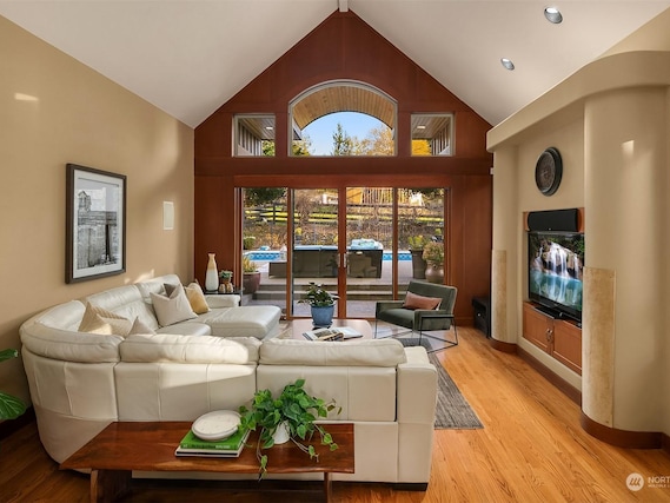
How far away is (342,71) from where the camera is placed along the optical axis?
20.8ft

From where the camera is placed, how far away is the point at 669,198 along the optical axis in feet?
9.10

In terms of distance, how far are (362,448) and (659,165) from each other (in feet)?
9.02

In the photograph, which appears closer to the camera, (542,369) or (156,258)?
(542,369)

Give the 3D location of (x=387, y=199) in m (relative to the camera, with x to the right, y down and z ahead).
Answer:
(0.85, -0.83, 6.50)

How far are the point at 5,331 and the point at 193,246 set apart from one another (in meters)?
3.55

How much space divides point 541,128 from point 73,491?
4796 millimetres

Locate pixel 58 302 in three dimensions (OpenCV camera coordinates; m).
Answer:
(-2.44, 0.45, 3.59)

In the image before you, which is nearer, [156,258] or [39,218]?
[39,218]

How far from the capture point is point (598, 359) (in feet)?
9.69

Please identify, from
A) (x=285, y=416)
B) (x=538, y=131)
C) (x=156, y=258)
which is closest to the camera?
(x=285, y=416)

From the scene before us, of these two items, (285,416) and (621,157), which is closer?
(285,416)

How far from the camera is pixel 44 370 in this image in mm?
2402

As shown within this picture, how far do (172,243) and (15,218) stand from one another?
2.63 meters

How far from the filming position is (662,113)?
2.80 meters

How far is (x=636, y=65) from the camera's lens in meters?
2.74

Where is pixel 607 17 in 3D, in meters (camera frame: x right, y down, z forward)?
(2.10, -1.81, 3.12)

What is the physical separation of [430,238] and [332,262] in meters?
1.63

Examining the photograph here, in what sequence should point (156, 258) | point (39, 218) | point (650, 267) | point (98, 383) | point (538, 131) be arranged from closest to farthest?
point (98, 383), point (650, 267), point (39, 218), point (538, 131), point (156, 258)

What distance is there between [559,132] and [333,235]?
139 inches

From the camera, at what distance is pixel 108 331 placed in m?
3.10

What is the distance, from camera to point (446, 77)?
591 cm

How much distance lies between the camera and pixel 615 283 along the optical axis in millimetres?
2870
